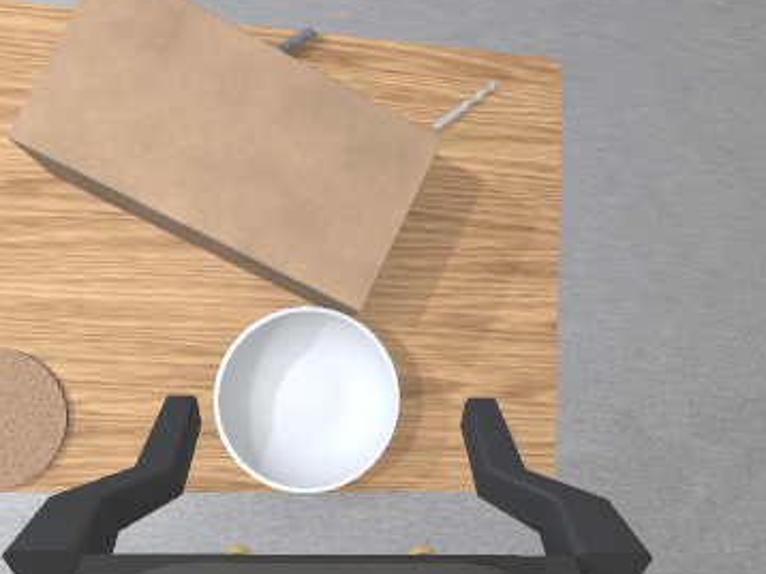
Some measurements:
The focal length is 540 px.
- Could you estimate how far the bolt is from the fingertips of the gripper?
A. 20 centimetres
B. 31 centimetres
C. 50 centimetres
D. 12 centimetres
- B. 31 centimetres
- From the tips of the fingers, how far is it to the box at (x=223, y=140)?
A. 8 centimetres
B. 13 centimetres
C. 36 centimetres
D. 21 centimetres
- D. 21 centimetres
- For alignment with the drill bit, would you move the gripper left or right?
A. left
B. right
- B. right
- From the fingertips, how far forward (along the gripper axis) is the bowl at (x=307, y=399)?
A. 5 centimetres
B. 8 centimetres
C. 16 centimetres
D. 29 centimetres
- C. 16 centimetres
- Side offset from my fingertips to the surface at (x=379, y=73)?
A. left: 3 centimetres
B. right: 3 centimetres
- B. right: 3 centimetres
- What left-right shift would put the TCP in line with the bowl in centimeters? Roughly is fine.
- Left: 2 centimetres.
- How far does the surface at (x=424, y=88) sit to either side of the jaws?
A. right: 6 centimetres
B. left: 6 centimetres
- A. right: 6 centimetres
